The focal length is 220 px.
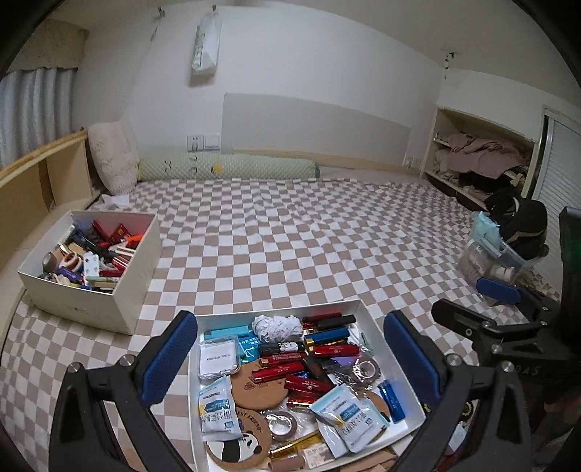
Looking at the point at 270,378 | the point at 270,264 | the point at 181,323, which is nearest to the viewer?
the point at 181,323

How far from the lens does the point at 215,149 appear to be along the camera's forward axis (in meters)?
1.007

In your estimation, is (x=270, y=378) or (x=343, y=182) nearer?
(x=270, y=378)

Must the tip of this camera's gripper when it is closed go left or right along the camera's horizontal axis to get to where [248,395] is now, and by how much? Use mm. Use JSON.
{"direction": "left", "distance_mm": 56}

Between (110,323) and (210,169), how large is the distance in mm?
815

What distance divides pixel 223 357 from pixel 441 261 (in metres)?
0.710

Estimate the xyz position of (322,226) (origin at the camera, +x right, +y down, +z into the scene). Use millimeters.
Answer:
(108, -75, 713)

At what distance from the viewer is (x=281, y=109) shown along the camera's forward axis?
0.967m

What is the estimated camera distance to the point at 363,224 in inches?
29.93

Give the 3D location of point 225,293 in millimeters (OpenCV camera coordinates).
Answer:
(-134, 93, 452)

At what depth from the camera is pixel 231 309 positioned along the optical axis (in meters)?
0.421

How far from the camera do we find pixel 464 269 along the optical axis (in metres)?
0.584

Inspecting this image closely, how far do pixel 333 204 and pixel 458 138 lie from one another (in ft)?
3.739

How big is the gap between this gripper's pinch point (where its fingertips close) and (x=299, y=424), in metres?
0.229

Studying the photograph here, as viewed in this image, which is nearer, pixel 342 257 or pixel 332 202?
pixel 342 257

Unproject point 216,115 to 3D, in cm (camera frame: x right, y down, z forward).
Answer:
(-34.9, -65.1, 90.6)

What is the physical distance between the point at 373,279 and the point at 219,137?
0.956 metres

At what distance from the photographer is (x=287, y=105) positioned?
0.962 metres

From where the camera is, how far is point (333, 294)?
1.586ft

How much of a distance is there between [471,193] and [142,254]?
1.666m

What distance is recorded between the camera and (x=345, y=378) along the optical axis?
294mm

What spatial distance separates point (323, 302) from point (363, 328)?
0.104m

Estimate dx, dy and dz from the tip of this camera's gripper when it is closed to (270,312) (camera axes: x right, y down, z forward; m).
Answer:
(-0.031, 0.073, 0.243)

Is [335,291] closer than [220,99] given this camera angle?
Yes

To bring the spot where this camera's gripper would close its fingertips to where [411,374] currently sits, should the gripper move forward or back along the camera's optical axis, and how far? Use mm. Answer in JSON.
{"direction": "back", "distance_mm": 56}

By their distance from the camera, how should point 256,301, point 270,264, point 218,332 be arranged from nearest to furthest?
point 218,332 < point 256,301 < point 270,264

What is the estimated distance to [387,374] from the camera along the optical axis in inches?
12.26
